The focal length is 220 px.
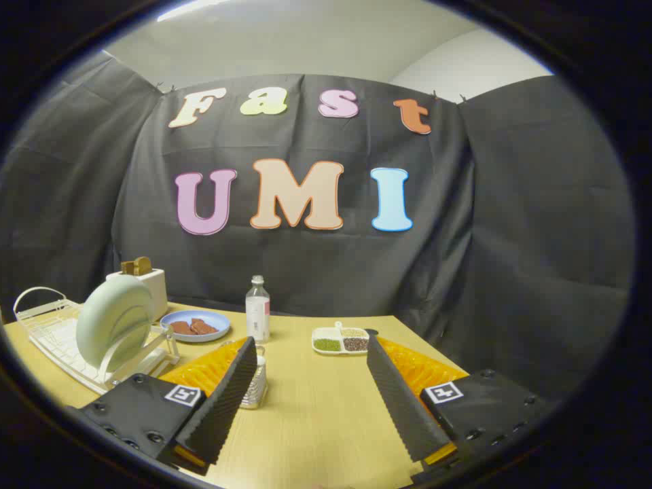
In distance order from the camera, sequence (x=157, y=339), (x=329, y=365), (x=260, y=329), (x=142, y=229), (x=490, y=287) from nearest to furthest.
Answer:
(x=157, y=339) → (x=329, y=365) → (x=260, y=329) → (x=490, y=287) → (x=142, y=229)

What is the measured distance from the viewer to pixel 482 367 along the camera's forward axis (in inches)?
22.55

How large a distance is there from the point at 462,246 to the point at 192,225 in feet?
3.711

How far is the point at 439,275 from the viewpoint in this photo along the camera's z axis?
794 millimetres

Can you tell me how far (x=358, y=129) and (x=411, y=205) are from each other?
1.461ft

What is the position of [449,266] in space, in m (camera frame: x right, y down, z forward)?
(0.500, 0.096, 0.795)

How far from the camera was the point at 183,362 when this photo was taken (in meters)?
0.334

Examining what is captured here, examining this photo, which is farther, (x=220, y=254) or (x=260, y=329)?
(x=220, y=254)

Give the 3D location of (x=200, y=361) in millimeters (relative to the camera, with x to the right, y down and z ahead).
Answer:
(-69, 74, 92)

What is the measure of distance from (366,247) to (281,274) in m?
0.341

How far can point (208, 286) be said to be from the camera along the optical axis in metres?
0.822

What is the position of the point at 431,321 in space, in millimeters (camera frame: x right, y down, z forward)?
(417, 340, 755)

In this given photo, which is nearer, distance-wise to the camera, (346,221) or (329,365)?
(329,365)

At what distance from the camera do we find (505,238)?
0.631 metres

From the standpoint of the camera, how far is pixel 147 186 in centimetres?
76.8

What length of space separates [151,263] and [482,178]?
5.014ft

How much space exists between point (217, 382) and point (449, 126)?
124.5cm

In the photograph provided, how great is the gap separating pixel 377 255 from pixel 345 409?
0.634m

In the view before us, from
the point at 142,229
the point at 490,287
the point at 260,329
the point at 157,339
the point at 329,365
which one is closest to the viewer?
the point at 157,339

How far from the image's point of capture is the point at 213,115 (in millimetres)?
812

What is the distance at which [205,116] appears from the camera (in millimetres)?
808

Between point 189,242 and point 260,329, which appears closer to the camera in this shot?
point 260,329

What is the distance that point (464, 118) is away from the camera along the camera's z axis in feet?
2.571
